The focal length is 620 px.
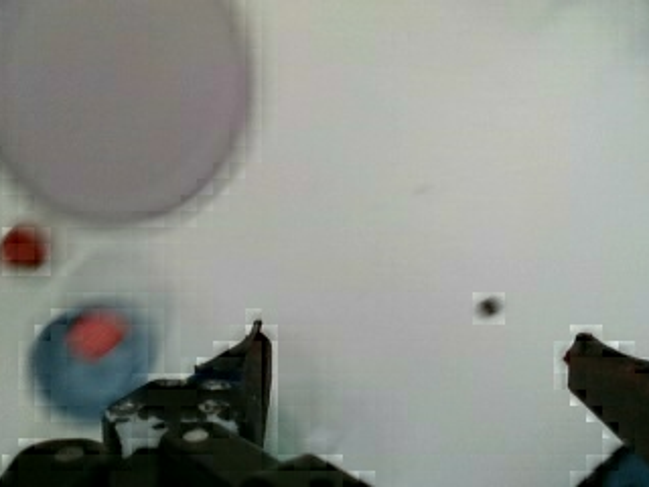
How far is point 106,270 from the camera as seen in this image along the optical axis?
0.547m

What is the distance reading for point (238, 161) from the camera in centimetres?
56.9

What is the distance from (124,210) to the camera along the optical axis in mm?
543

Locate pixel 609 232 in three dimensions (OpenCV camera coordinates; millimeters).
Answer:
(262, -10, 592)

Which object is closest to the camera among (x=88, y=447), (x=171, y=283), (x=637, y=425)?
(x=88, y=447)

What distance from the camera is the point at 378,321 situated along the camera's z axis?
1.857 ft

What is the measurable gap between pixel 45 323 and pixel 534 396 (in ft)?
1.434

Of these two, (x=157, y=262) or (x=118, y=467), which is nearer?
(x=118, y=467)

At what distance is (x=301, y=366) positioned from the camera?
55.6 cm

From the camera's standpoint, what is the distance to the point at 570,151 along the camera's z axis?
1.955 ft

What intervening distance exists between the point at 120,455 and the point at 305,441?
469 millimetres

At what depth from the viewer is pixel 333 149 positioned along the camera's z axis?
58.0 cm

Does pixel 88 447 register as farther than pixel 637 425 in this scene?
No

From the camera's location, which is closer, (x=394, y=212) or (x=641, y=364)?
(x=641, y=364)

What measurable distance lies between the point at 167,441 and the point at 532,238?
1.748 ft

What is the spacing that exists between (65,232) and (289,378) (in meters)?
0.237

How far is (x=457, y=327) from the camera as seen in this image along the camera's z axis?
0.572 m

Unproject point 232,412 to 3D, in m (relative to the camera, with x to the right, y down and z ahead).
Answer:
(-0.017, 0.030, 0.112)

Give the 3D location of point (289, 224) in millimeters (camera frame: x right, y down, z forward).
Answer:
(-32, -18, 568)

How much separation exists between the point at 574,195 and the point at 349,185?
209mm

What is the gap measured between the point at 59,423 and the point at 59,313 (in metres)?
0.094

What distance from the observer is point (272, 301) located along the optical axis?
0.559m

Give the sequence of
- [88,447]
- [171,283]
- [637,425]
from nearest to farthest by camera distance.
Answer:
[88,447] < [637,425] < [171,283]
